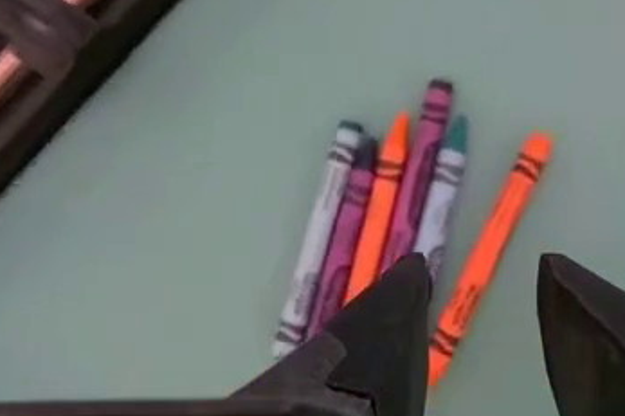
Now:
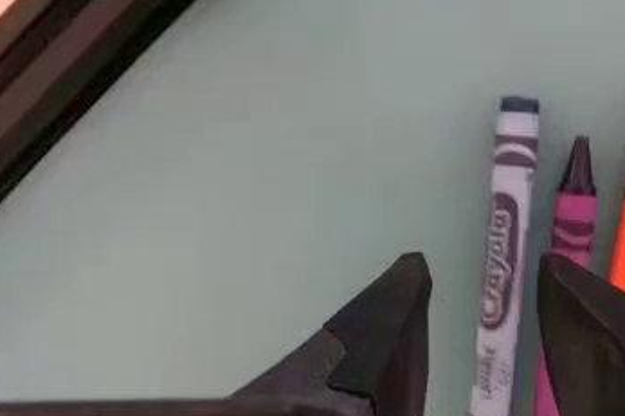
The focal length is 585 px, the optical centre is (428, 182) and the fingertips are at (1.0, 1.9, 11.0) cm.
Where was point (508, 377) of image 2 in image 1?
[304, 293]
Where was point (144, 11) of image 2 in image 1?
[72, 96]
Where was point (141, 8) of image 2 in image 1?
[63, 96]
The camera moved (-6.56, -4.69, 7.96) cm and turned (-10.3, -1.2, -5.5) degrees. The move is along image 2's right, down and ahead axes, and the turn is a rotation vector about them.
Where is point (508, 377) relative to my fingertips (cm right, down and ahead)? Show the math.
Match in image 1: (304, 293)
Lens distortion: small
With the camera's turn undone = (304, 293) rotated by (10.3, 1.2, 5.5) degrees = (314, 175)
Disparity in y = 175 - 377 = -202 px
Pixels from centre = 175 - 182 = -7 px
Depth = (focal length * move down - pixels from centre * move ahead) / disparity = (585 * (-4.69) - (-7) * 7.96) / (-202) = (-2743.65 - (-55.72)) / (-202) = -2687.93 / (-202) = 13.3 cm
Right of the camera = (x - centre x) * depth / focal length = (508 - 428) * 13.3 / 585 = 1.8 cm
Down from the camera = (y - centre y) * depth / focal length = (377 - 182) * 13.3 / 585 = 4.4 cm
Offset = (right, down, depth) - fingertips = (1.8, 4.4, 13.3) - (1.0, 1.9, 11.0) = (0.8, 2.5, 2.3) cm
Between the fingers? no
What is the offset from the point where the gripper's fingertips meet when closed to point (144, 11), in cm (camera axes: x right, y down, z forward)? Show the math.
Match in image 1: (72, 96)
Lens distortion: small
With the camera's turn undone = (72, 96) rotated by (10.3, 1.2, 5.5) degrees = (87, -49)
Disparity in y = -49 - 11 = -60 px
Pixels from centre = -49 - 182 = -231 px
Depth = (focal length * move down - pixels from centre * move ahead) / disparity = (585 * (-4.69) - (-231) * 7.96) / (-60) = (-2743.65 - (-1838.76)) / (-60) = -904.89 / (-60) = 15.1 cm
Right of the camera = (x - centre x) * depth / focal length = (144 - 428) * 15.1 / 585 = -7.3 cm
Down from the camera = (y - centre y) * depth / focal length = (11 - 182) * 15.1 / 585 = -4.4 cm
Offset = (right, down, depth) - fingertips = (-7.3, -4.4, 15.1) - (1.0, 1.9, 11.0) = (-8.3, -6.3, 4.1) cm
Between the fingers? no
